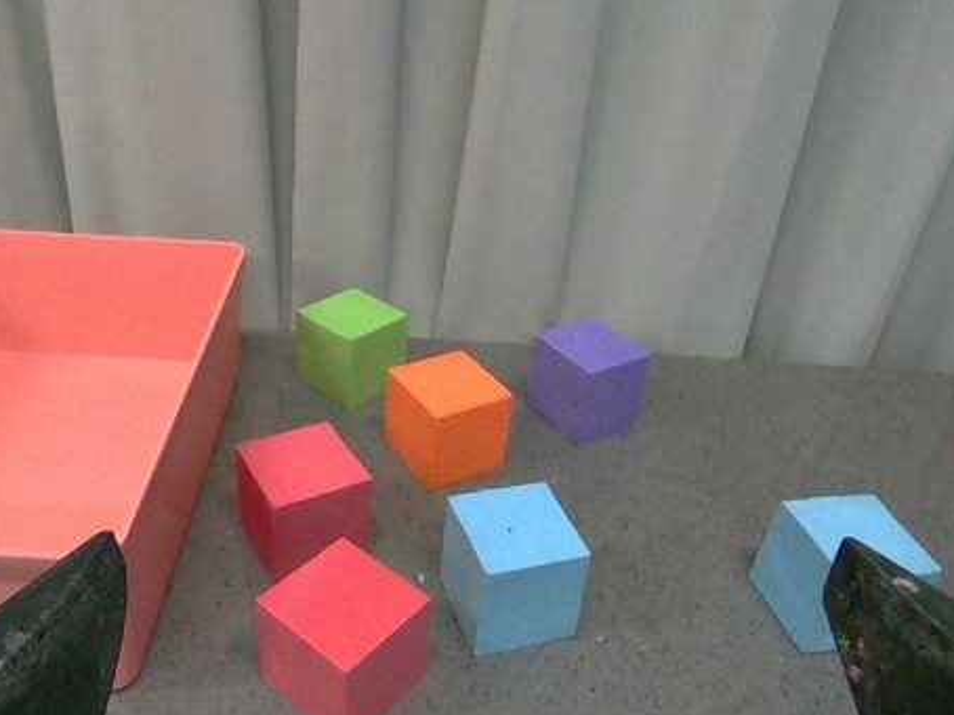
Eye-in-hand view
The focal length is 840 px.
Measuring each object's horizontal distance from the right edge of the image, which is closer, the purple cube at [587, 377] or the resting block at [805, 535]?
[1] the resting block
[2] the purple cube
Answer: 1
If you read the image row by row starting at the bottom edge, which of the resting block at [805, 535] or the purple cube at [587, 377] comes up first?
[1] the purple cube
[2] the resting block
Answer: 2
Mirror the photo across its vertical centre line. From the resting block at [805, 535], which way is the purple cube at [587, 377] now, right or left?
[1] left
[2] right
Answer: 2
